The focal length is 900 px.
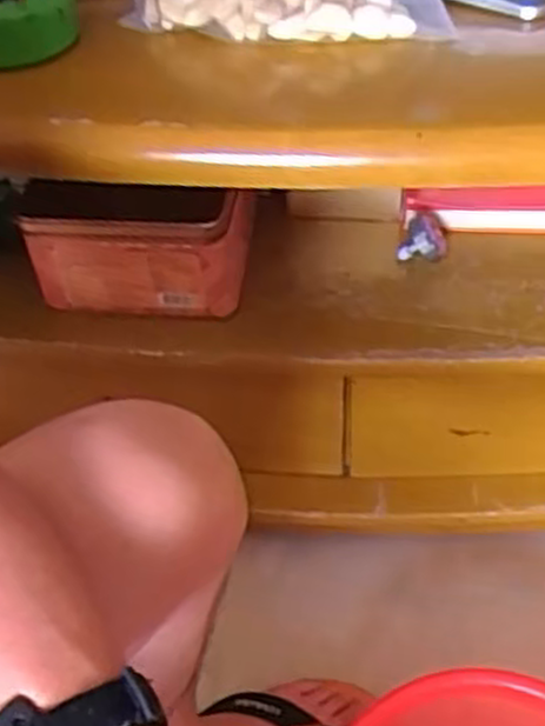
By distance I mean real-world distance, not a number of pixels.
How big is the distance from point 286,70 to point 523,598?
56.1 cm

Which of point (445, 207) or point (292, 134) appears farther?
point (445, 207)

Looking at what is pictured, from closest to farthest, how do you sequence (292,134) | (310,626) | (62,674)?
1. (62,674)
2. (292,134)
3. (310,626)

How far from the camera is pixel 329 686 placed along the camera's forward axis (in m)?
0.822

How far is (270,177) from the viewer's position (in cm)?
58.4

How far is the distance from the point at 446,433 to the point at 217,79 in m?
0.371

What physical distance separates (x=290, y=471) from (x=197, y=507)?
1.557 ft

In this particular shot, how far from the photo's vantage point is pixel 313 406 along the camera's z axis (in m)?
0.804

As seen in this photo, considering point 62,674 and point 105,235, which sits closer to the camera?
point 62,674

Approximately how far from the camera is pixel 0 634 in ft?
1.090

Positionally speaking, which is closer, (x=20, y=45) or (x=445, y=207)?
(x=20, y=45)

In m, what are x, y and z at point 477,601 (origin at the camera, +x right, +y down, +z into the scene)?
(0.209, 0.243, 0.893)

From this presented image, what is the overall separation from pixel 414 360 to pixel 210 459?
1.138 feet

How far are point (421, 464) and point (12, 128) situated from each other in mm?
477

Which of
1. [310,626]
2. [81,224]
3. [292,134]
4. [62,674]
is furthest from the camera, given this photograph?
[310,626]

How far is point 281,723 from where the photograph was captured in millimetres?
764

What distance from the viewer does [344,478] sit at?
2.898 feet

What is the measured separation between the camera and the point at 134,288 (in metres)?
0.770

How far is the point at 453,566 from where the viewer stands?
0.926 meters

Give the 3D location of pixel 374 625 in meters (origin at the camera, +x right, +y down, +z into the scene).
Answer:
(0.104, 0.267, 0.893)

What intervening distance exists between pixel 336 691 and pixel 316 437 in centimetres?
23.9

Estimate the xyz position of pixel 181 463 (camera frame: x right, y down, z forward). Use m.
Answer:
(-0.042, 0.047, 0.420)

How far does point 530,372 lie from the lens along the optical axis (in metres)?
0.755
